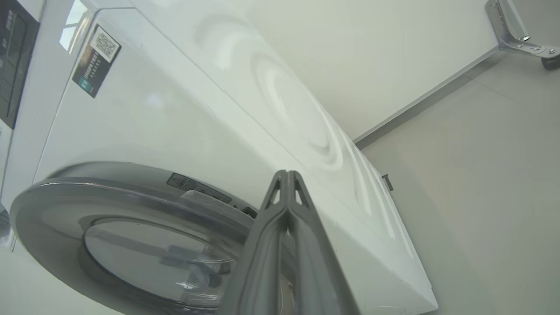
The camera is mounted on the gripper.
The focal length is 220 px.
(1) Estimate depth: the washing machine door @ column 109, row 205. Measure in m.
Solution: 0.202 meters
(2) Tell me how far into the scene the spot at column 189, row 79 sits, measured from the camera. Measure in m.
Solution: 0.193 meters
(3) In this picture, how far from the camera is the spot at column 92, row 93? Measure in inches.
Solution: 7.4 inches
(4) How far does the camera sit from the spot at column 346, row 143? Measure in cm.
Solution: 57.4 centimeters
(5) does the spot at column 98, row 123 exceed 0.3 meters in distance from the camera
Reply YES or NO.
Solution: NO
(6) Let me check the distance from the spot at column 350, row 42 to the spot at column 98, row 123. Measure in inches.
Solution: 27.1 inches
